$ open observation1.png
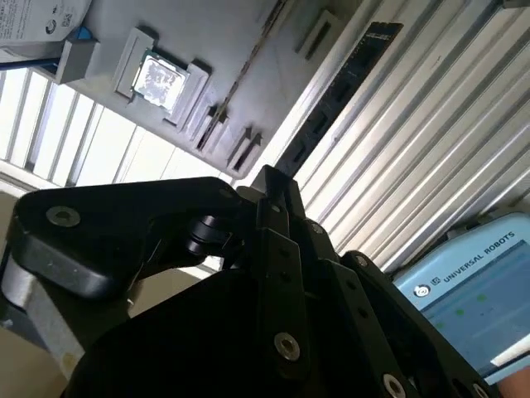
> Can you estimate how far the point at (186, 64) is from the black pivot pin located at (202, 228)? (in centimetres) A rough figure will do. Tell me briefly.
~20 cm
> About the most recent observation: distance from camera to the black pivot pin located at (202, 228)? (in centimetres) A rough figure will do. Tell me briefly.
Roughly 10 cm from the viewpoint.
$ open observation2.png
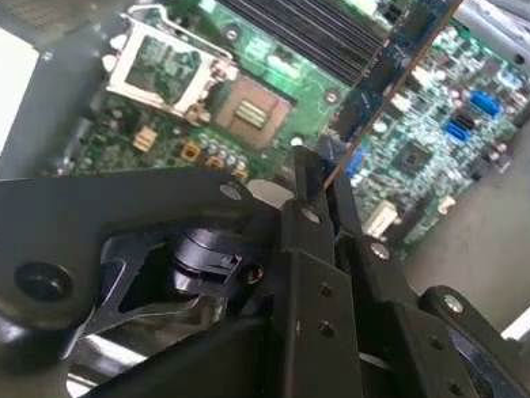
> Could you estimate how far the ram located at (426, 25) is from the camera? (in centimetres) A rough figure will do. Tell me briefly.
Roughly 14 cm.
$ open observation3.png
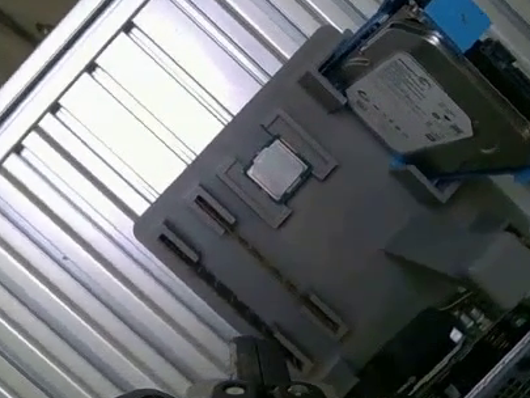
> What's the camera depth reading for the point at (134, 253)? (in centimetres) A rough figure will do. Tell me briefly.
Approximately 37 cm.
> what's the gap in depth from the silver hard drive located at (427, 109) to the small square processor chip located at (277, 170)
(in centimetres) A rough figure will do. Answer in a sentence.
The small square processor chip located at (277, 170) is 7 cm farther back.
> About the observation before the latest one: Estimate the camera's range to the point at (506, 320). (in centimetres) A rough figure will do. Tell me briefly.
Maybe 29 cm.
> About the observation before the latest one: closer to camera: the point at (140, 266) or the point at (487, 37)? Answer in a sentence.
That would be the point at (140, 266).
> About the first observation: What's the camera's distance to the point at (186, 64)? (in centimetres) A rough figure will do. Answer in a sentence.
Its depth is about 26 cm.
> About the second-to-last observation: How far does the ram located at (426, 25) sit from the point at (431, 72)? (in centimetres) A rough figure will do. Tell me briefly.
Straight line: 22 cm.
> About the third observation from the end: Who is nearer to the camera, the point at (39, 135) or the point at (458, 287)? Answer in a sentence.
The point at (39, 135) is closer.
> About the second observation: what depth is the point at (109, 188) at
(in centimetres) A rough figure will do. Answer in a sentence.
Its depth is about 10 cm.
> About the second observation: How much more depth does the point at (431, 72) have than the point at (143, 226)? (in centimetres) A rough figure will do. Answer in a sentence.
It's 25 cm deeper.
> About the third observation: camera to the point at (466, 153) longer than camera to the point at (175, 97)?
no
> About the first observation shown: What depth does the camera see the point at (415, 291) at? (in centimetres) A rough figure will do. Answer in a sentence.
I'd estimate 35 cm.
